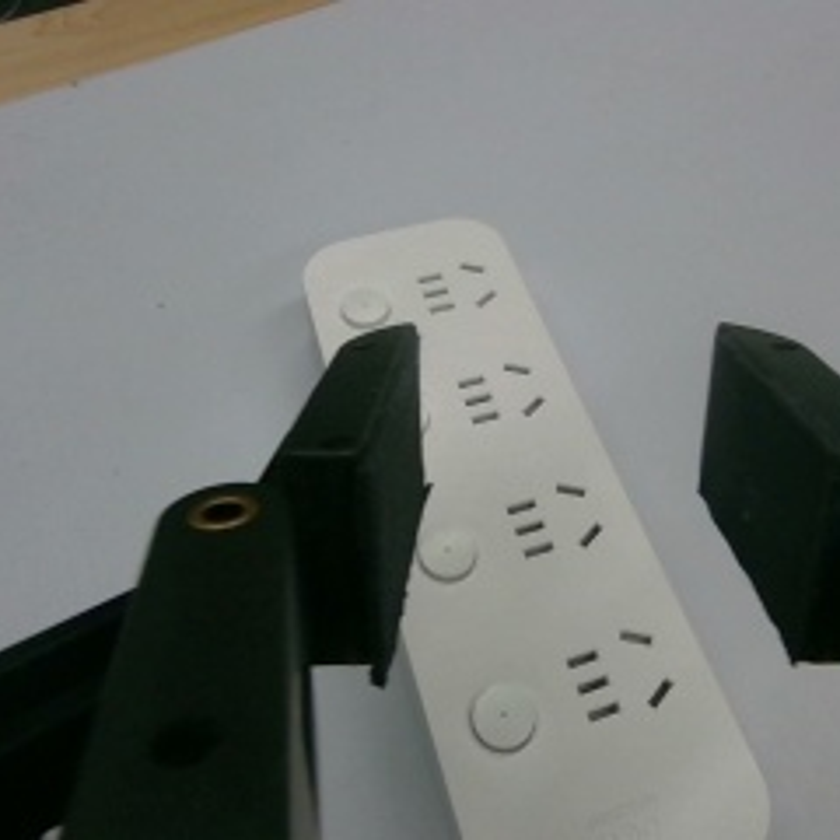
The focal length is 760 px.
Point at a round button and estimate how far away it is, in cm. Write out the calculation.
Pixel: (502, 712)
Edge pixels: (470, 717), (537, 717)
Size in the image = 537 − 470 = 67 px
Physical size ≈ 1.5 cm
Depth = focal length × physical size ÷ size in the image = 760 × 1.5 ÷ 67 = 17.0 cm
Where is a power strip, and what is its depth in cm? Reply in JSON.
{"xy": [589, 743], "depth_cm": 16.8}
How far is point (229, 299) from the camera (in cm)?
27.1
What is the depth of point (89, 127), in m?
0.323
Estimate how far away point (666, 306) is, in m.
0.281
